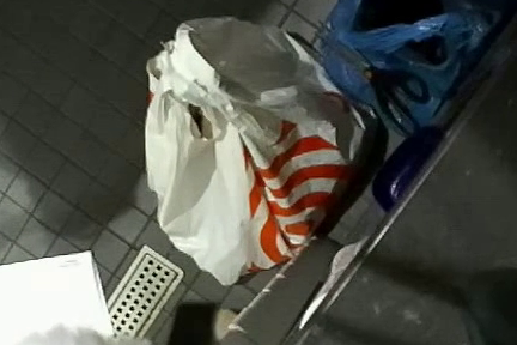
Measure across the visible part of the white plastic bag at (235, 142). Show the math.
Real size ≈ 29.5 cm
Opposite edges: (163, 229), (308, 54)
Size in the image = √((308 − 163)² + (229 − 54)²) = 227 px
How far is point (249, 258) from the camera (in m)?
1.178
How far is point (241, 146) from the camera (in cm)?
103.3
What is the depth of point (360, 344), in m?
0.310
